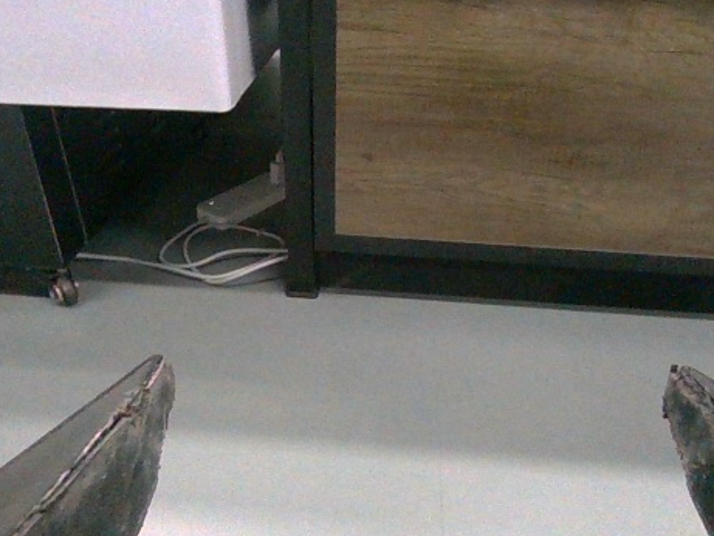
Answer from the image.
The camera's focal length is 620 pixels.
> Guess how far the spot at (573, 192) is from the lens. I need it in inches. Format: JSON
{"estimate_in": 33.1}
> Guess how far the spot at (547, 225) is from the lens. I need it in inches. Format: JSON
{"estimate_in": 34.4}
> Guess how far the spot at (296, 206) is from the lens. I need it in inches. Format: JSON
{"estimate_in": 35.7}
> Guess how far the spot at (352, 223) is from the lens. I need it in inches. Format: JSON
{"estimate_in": 35.6}
